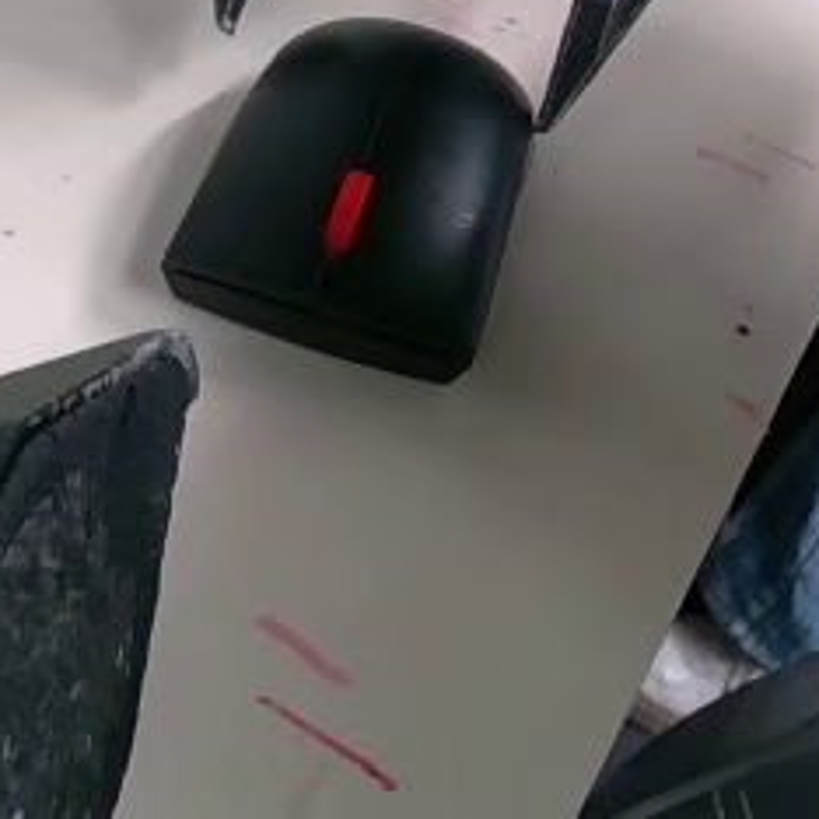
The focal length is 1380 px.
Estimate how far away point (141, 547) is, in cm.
9.2
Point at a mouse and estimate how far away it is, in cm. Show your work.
Pixel: (344, 229)
Opposite edges: (222, 142), (510, 232)
Size in the image = √((510 - 222)² + (232 - 142)²) = 302 px
Real size ≈ 5.6 cm
Depth = focal length × real size / size in the image = 1380 × 5.6 / 302 = 25.6 cm
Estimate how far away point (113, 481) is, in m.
0.086
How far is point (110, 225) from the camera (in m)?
0.263
